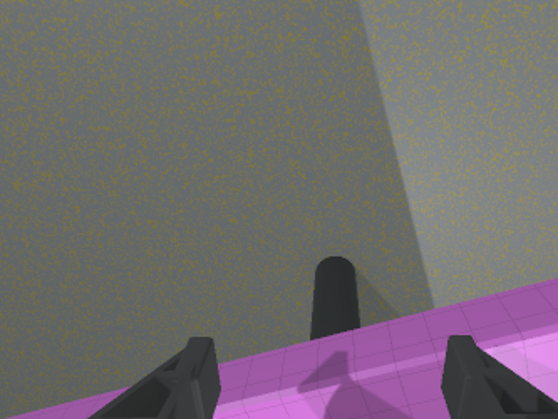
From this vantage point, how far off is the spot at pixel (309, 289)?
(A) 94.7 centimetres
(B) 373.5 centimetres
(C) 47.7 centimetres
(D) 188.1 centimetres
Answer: A
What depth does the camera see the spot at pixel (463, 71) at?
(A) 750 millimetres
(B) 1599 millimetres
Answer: A
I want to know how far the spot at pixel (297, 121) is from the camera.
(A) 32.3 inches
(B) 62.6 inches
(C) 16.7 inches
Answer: A
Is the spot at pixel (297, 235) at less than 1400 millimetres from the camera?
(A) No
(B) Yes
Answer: B
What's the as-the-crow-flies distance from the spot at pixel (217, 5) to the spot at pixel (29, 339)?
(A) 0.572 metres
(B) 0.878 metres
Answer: B
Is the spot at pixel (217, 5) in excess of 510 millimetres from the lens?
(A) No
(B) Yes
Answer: B
